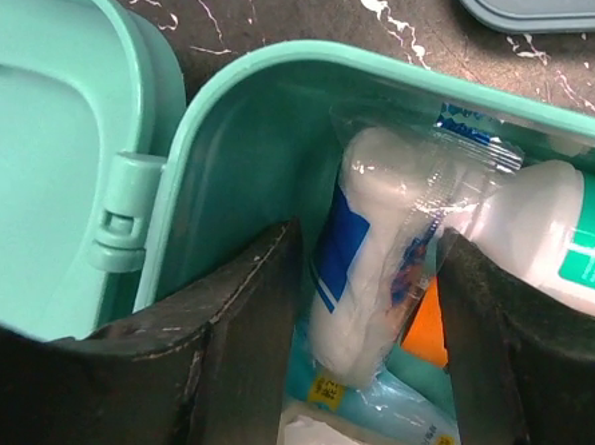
Input: Leave the rightmost of the two items and take the other. Which one gets taken, the green label at (588, 266) or the blue label at (345, 230)?
Output: the blue label
Input: Someone named the side of the green label at (588, 266) that the blue label at (345, 230) is on and got it right. Which side did they name, right or left?
Output: left
